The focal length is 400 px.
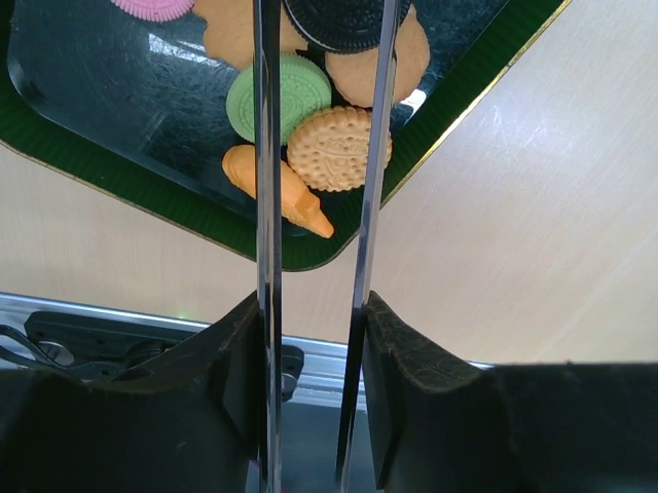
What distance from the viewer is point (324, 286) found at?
27.0 centimetres

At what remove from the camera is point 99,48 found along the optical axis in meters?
0.169

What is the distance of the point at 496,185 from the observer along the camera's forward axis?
8.72 inches

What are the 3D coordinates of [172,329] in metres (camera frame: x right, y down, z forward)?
(-0.118, 0.057, 0.297)

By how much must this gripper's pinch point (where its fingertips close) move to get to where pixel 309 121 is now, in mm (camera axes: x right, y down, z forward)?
(-3, -72, 21)

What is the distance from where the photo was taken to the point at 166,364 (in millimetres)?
80

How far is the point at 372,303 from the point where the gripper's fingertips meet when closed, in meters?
0.032

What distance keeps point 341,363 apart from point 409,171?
19.3 centimetres

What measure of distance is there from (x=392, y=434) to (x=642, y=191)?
0.239 metres

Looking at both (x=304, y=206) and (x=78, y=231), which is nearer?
(x=304, y=206)

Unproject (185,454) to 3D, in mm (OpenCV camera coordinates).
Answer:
(-23, 32, 63)

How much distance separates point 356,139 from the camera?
0.176 m

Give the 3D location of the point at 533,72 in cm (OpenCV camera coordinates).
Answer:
(9.2, -8.3, 18.3)

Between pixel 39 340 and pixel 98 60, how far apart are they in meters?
0.227

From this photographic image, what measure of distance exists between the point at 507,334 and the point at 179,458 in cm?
29.5

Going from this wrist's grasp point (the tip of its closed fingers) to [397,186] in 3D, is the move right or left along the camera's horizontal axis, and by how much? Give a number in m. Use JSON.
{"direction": "right", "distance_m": 0.037}

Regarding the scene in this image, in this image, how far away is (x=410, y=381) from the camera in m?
0.064

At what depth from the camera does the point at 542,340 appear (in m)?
0.315

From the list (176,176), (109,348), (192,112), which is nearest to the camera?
(192,112)

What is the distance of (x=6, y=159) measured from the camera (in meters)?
0.205

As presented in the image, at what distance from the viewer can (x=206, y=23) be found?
0.537ft

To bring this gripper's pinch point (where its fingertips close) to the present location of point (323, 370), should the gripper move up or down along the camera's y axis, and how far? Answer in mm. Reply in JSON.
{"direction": "down", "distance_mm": 82}

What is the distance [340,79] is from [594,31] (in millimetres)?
114

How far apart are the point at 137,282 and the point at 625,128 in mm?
296

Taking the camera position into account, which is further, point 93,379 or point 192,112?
point 93,379

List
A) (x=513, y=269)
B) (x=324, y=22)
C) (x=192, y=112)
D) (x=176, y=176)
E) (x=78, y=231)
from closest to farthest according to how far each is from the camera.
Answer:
(x=324, y=22)
(x=192, y=112)
(x=176, y=176)
(x=78, y=231)
(x=513, y=269)

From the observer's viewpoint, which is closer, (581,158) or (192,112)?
(192,112)
